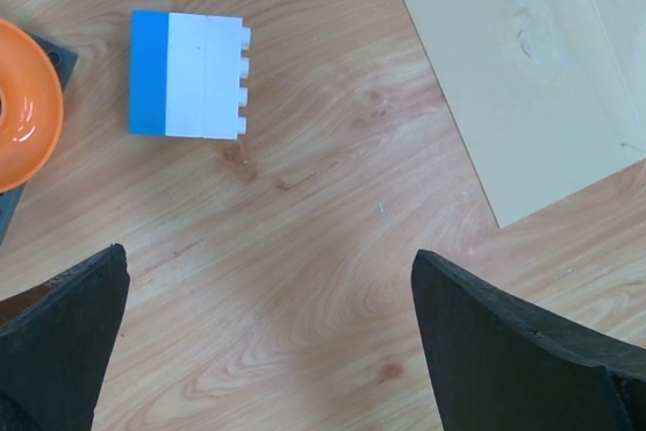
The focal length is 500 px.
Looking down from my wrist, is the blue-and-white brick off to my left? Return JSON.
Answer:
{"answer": true}
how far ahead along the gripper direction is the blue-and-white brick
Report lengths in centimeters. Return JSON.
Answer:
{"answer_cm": 13.0}
